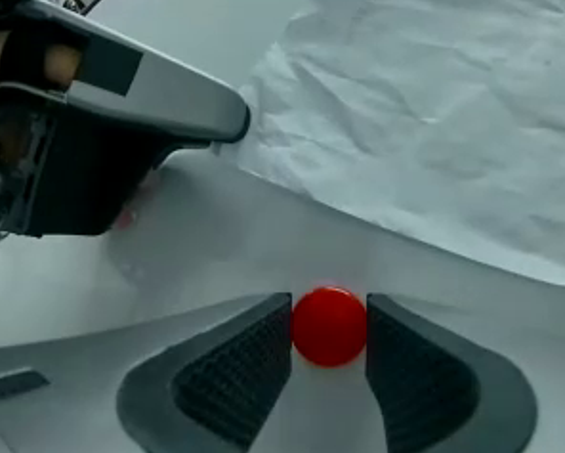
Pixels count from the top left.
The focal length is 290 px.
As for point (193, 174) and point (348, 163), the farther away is point (193, 174).
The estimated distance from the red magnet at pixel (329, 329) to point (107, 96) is 122 mm.
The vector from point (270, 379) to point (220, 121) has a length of 106 mm.
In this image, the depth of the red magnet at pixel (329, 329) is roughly 113 mm.
